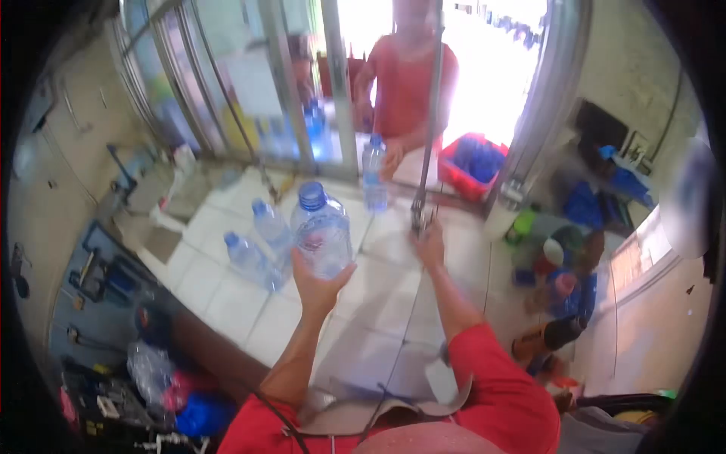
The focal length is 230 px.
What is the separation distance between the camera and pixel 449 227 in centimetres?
70.3

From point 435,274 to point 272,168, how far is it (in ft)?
2.588

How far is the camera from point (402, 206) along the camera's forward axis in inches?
31.07

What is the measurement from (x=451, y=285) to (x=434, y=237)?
5.84 inches

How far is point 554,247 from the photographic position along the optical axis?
52.4 cm

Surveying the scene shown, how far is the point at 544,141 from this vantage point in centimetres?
41.8

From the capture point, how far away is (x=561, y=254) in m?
0.516

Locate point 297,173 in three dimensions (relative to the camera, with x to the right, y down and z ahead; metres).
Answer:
(-0.272, -0.203, 0.901)

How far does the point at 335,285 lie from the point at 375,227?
1.307 ft

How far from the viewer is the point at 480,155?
75.4cm

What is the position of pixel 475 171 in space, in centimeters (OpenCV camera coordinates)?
(38.5, -18.2, 73.0)

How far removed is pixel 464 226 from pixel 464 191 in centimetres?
12.6

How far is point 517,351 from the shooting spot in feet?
1.396

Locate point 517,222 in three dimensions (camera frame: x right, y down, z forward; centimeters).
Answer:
(45.8, -0.3, 58.9)

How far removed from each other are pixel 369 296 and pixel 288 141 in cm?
66.0

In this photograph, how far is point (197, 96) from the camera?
72.1 cm

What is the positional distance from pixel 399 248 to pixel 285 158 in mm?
581

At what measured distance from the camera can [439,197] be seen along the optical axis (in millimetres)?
799
